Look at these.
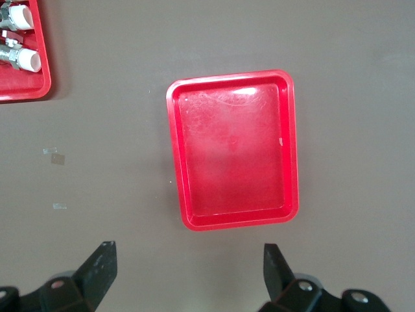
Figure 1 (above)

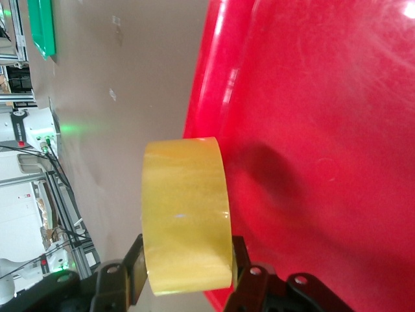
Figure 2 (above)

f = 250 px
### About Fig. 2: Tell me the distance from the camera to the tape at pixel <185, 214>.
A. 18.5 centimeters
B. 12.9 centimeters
B

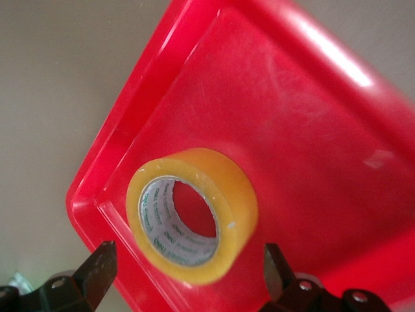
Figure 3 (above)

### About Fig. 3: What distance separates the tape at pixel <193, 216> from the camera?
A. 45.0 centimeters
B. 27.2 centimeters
B

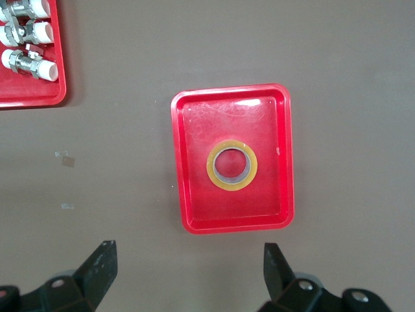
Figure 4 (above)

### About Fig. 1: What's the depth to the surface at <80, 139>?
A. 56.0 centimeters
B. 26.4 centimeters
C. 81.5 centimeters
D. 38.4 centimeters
A

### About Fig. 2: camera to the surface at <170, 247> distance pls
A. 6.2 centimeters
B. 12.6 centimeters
B

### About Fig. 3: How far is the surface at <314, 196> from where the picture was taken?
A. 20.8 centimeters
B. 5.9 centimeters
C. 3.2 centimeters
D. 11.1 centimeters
A

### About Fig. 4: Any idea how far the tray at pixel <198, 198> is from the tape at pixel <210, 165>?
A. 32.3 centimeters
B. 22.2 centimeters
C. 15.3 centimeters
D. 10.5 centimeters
D

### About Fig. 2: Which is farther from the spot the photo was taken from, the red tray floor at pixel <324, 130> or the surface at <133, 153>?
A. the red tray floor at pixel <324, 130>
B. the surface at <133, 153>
B

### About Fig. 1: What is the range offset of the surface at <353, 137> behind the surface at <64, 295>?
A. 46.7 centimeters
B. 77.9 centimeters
A

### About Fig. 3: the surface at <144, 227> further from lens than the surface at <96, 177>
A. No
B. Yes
A

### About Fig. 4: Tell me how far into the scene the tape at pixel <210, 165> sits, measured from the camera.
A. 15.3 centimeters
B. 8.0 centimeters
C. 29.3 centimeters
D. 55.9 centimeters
D

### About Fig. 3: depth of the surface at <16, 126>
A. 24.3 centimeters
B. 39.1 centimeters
B

